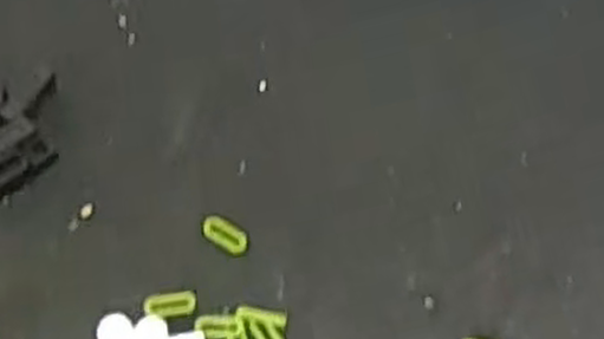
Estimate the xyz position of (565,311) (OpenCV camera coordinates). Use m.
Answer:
(0.103, 0.055, 0.365)

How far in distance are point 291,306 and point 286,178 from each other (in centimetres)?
6.0

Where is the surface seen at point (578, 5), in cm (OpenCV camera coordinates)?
(14.0, -8.3, 46.0)

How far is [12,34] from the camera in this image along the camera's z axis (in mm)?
427

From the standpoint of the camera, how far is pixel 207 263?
0.372 meters

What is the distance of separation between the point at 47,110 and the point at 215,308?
119 mm

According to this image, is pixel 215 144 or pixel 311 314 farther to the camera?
pixel 215 144

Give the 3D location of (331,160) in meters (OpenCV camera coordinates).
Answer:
(0.013, -0.004, 0.405)

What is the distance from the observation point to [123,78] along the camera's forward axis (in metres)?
0.418

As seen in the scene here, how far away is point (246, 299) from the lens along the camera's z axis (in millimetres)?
365

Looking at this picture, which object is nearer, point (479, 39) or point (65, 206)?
point (65, 206)

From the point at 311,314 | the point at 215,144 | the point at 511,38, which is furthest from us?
the point at 511,38

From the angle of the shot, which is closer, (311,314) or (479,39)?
(311,314)

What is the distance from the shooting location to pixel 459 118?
41.7 cm

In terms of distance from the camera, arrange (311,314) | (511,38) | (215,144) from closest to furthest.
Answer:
1. (311,314)
2. (215,144)
3. (511,38)

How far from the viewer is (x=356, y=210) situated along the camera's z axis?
0.391m

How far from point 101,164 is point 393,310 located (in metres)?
0.137

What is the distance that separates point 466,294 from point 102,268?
0.145 meters

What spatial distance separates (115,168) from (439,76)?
15.4cm

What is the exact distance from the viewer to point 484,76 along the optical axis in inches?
16.97

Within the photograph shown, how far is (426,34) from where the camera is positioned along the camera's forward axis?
17.38 inches

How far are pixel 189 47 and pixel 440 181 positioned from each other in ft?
0.435

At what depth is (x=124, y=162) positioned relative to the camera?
396 mm
